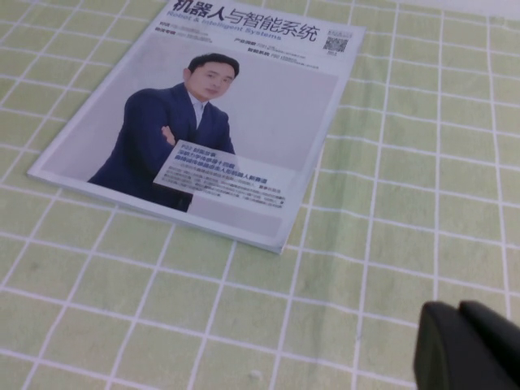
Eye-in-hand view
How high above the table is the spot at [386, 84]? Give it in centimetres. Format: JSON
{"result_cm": 0.0}
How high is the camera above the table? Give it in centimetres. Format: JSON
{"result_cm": 30.8}
